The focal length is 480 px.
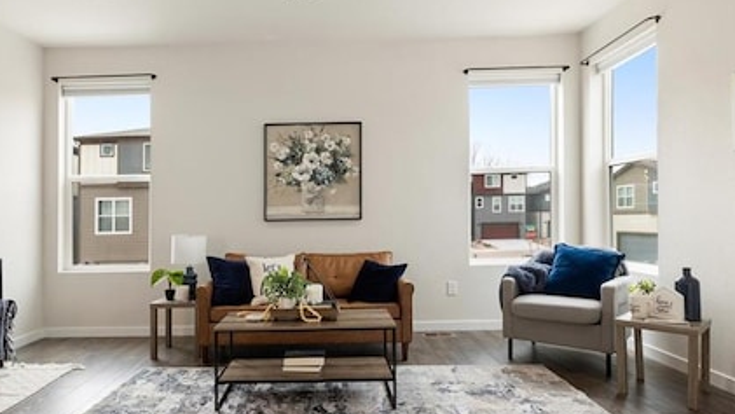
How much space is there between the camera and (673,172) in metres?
3.67

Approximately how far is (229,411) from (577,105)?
414 centimetres

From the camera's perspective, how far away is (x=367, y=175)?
469 cm

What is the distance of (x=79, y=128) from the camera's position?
4.63 m

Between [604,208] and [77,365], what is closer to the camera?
[77,365]

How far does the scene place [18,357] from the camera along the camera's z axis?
3.66 m

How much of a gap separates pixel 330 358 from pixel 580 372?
5.85 feet

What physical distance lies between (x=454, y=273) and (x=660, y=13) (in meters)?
2.60

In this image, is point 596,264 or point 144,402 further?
point 596,264

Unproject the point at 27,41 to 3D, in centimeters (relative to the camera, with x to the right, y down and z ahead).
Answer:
(-312, -152, 420)

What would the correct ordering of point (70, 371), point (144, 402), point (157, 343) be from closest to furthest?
point (144, 402)
point (70, 371)
point (157, 343)

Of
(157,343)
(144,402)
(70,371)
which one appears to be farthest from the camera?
(157,343)

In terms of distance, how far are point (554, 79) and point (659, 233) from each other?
1.82 meters

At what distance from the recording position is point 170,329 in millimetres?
4018

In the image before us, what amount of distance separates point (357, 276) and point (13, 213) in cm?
308

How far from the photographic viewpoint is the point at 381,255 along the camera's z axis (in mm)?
4398

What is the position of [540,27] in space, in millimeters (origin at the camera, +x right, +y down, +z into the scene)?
(1541, -1625, 4608)

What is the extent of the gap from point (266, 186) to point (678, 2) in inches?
137

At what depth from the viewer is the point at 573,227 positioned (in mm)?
4841

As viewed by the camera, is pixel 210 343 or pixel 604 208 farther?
pixel 604 208

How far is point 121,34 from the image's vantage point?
4198 mm

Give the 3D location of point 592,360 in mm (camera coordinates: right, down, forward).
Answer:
(1692, 1173, 3820)

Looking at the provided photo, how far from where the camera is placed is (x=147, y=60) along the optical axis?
14.9ft
